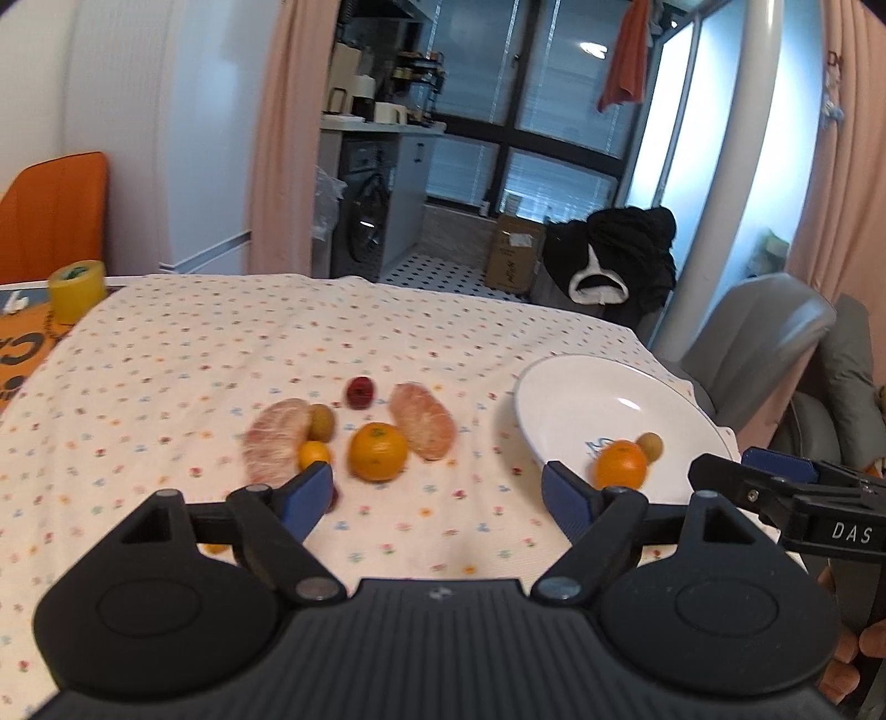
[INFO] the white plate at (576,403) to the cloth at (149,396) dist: 366 millimetres
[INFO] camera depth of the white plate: 356 millimetres
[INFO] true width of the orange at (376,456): 37 millimetres
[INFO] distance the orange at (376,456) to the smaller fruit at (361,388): 78 millimetres
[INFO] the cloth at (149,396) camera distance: 273 millimetres
